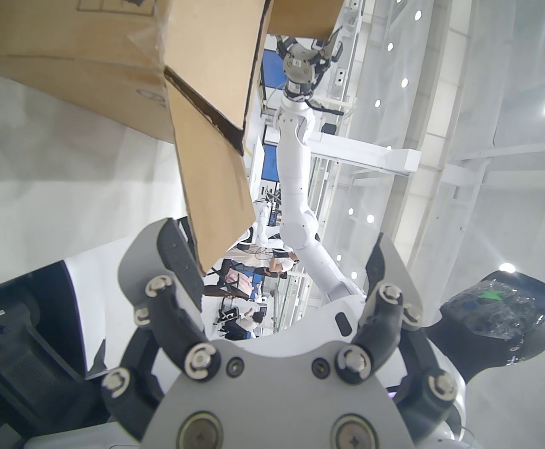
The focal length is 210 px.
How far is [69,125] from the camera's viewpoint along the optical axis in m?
0.210

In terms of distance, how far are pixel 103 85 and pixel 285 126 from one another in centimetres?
42.0

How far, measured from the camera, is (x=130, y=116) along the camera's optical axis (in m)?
0.226

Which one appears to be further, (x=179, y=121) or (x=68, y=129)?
(x=68, y=129)

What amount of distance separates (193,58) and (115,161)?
9.59 inches

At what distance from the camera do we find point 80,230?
0.833 ft

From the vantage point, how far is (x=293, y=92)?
0.452m

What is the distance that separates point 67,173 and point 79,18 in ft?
0.610

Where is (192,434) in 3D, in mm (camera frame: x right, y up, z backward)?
(-22, -54, -49)

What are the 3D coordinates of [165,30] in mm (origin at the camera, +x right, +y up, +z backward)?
(-63, 109, -106)

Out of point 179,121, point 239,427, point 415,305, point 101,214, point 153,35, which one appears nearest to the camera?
point 239,427

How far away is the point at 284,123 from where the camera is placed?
50.7 cm

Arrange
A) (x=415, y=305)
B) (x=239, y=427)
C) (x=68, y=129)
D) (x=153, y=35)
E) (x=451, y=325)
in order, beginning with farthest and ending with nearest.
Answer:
(x=451, y=325) → (x=68, y=129) → (x=153, y=35) → (x=415, y=305) → (x=239, y=427)

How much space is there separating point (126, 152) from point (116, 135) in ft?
0.100

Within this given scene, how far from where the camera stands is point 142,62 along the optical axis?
11.0 cm

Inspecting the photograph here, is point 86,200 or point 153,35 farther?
point 86,200

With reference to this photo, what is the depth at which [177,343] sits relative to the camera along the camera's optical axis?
0.219 feet

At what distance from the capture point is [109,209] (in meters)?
0.298

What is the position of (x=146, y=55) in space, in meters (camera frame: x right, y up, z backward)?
(-0.075, 0.096, -0.109)

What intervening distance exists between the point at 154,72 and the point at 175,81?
0.048 feet

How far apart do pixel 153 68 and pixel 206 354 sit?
14.9 cm

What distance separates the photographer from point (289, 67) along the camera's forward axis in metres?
0.415

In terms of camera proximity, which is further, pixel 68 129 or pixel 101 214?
pixel 101 214
